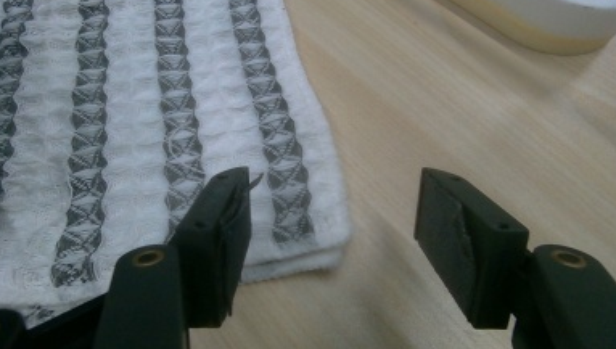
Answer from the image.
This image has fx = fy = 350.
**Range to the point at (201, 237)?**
2.6in

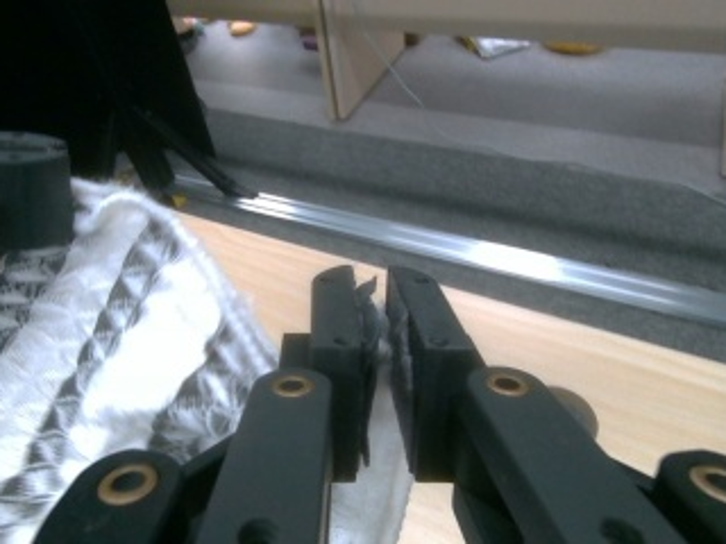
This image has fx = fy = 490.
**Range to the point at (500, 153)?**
61.3in

